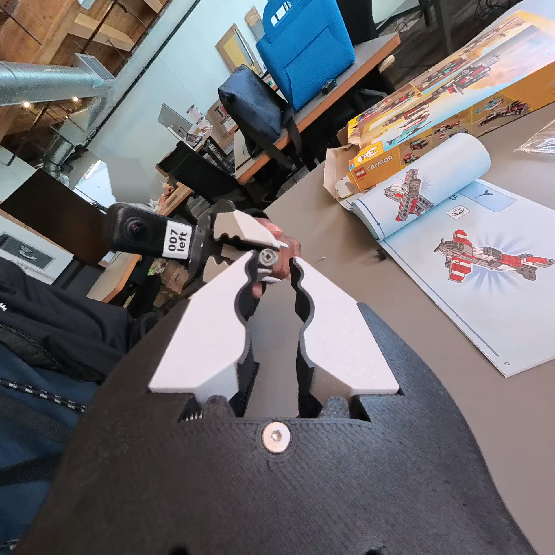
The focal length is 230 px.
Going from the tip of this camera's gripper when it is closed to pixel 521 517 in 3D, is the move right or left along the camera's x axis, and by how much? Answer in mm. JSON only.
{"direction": "right", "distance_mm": 142}

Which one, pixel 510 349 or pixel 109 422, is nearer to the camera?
pixel 109 422

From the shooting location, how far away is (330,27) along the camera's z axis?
82.1 cm

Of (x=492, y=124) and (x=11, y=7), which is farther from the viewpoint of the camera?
(x=11, y=7)

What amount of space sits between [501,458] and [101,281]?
2.255 m

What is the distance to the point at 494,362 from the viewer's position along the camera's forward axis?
0.581 ft

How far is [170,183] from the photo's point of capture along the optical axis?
325.9 centimetres

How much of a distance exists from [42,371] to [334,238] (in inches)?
16.86

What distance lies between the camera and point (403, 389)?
6.5 centimetres

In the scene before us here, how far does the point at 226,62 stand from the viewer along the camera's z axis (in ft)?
16.111

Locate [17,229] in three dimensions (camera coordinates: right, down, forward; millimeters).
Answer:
(-4844, -901, 4333)

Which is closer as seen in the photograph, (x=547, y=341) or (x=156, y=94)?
(x=547, y=341)

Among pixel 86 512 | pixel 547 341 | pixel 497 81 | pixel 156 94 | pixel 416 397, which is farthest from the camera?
pixel 156 94

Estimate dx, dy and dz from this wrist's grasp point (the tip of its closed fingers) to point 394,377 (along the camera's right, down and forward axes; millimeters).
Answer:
(36, 44, -85)

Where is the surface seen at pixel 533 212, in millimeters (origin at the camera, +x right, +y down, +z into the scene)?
(241, -61, 220)

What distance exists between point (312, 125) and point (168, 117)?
3.366m

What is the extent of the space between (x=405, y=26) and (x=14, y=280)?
4847mm

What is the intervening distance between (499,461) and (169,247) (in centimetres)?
31.9

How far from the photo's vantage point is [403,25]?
3151 mm

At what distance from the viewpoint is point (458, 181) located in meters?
0.252

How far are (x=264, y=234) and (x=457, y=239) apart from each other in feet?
0.724

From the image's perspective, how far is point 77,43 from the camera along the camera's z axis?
3.952 meters

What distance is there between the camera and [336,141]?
1.056 metres

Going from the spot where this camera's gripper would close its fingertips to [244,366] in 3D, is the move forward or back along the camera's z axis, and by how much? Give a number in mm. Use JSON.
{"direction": "back", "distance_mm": 82}

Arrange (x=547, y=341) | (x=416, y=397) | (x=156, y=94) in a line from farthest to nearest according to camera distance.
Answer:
(x=156, y=94)
(x=547, y=341)
(x=416, y=397)

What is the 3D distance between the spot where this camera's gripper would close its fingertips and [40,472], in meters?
0.298

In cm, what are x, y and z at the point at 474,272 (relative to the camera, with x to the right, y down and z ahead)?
(18.7, -0.5, 22.2)
